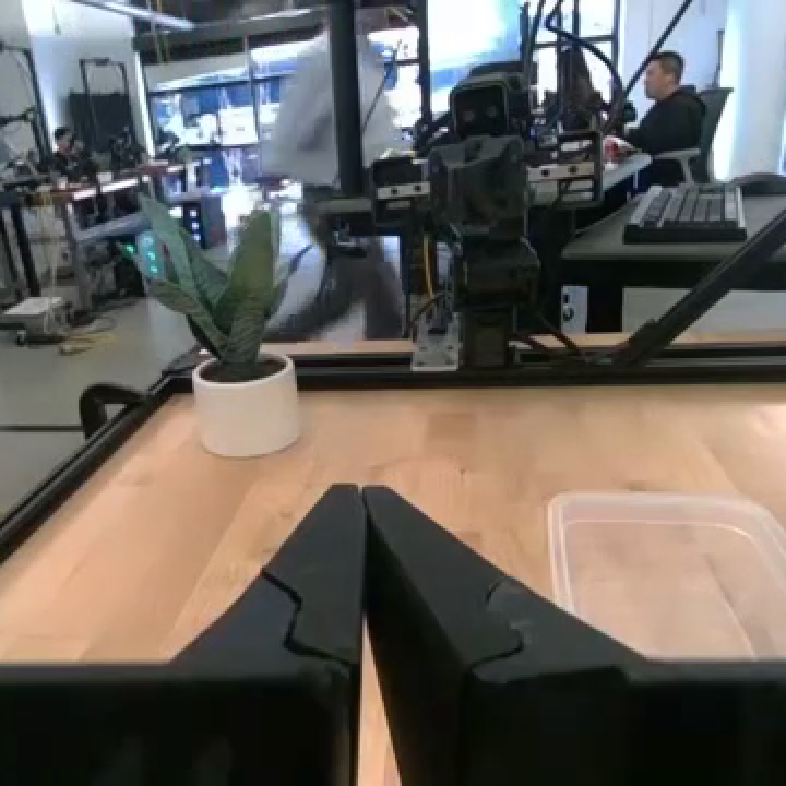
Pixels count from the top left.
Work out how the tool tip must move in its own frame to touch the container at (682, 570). Move 9 inches right, 7 inches down and 10 inches forward.
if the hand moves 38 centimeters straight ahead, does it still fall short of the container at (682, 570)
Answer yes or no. No
